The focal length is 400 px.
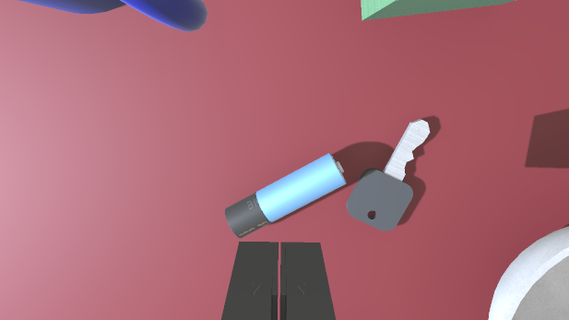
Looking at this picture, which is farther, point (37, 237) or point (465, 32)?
point (37, 237)

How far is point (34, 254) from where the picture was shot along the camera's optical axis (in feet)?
0.601

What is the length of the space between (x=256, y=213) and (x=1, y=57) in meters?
0.122

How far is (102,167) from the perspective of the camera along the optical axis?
0.566 feet

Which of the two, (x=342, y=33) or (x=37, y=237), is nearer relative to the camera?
(x=342, y=33)

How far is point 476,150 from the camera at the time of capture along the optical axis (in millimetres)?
168

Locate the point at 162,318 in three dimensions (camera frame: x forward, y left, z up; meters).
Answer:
(0.190, 0.058, -0.075)

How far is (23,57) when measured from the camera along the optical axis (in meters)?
0.162

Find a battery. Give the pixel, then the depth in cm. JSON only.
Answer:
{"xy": [285, 195], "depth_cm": 15.9}

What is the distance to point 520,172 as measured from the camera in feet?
0.557

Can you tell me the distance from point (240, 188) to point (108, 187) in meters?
0.058

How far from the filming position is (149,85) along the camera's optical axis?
164mm

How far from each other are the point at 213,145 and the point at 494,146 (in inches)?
4.62

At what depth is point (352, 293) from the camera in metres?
0.185

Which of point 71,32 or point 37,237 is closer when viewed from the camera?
point 71,32

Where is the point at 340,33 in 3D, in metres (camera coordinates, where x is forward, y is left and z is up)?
(0.158, -0.022, 0.050)

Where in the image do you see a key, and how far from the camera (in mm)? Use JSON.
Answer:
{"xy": [387, 183], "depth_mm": 168}

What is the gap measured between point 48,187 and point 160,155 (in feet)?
0.173

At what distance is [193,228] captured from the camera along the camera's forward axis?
179 millimetres
